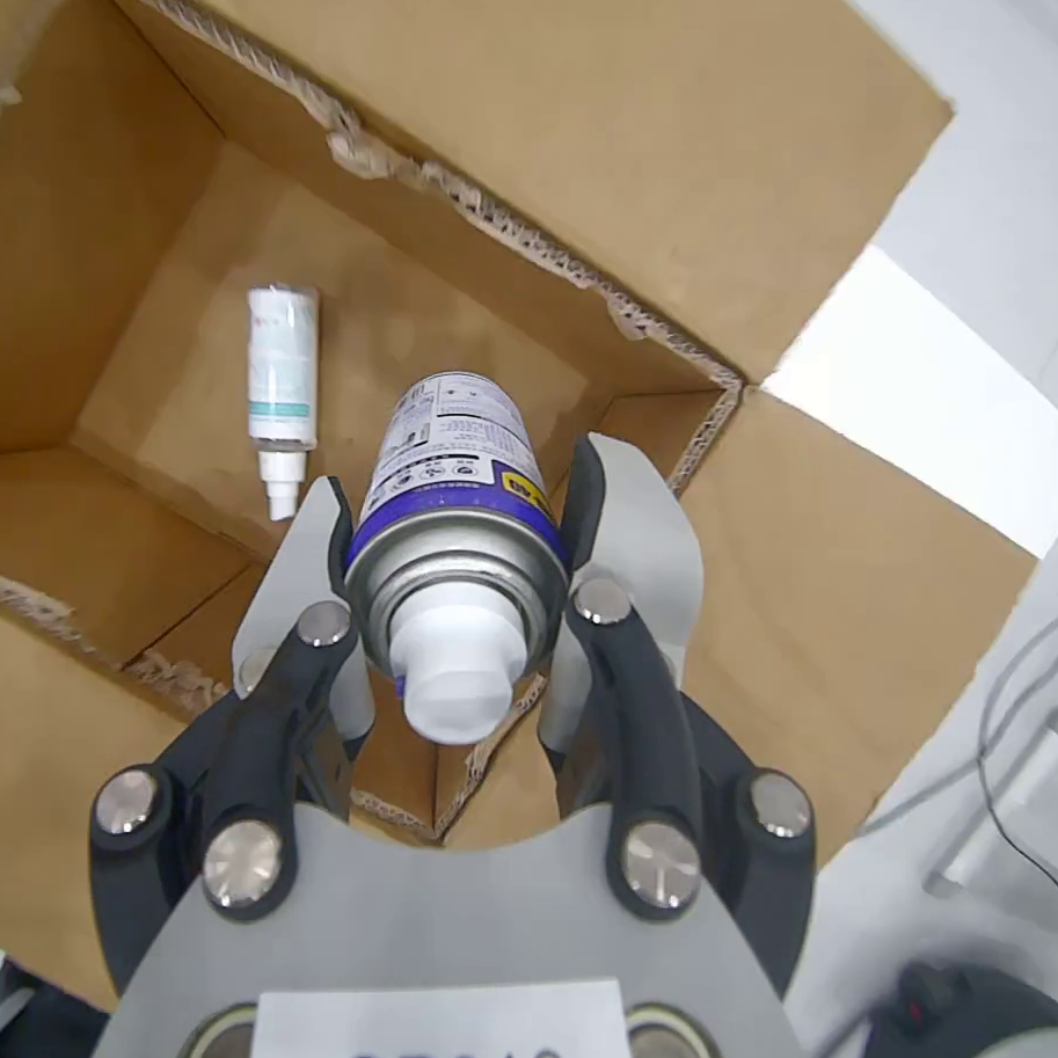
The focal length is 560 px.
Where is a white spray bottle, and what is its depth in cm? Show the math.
Pixel: (282, 372)
Opposite edges: (282, 286), (282, 522)
Size in pixels = 522 − 286 = 236 px
Physical size ≈ 13.8 cm
Depth = focal length × physical size / size in pixels = 560 × 13.8 / 236 = 32.7 cm
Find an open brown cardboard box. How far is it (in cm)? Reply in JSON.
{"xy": [563, 75], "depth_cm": 19.1}
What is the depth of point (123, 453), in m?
0.35
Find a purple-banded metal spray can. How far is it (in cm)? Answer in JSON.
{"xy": [449, 554], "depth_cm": 9.5}
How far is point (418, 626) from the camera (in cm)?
9.2
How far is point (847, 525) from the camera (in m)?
0.21
